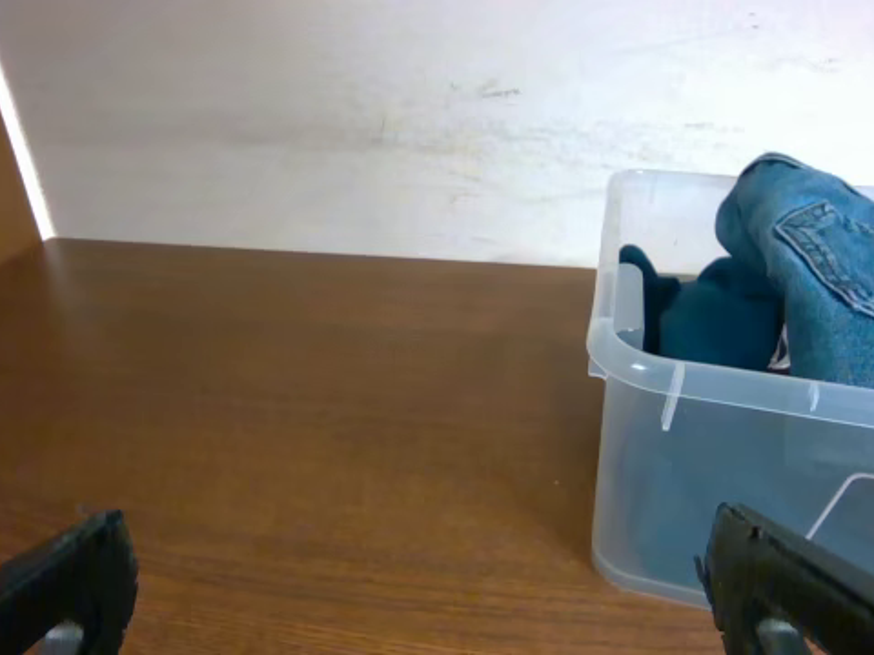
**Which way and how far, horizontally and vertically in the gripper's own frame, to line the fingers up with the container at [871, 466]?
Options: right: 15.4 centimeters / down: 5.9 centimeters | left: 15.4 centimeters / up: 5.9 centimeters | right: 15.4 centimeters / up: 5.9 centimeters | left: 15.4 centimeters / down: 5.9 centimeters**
right: 15.4 centimeters / down: 5.9 centimeters

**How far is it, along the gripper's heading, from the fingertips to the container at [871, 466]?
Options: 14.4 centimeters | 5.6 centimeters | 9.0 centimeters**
9.0 centimeters

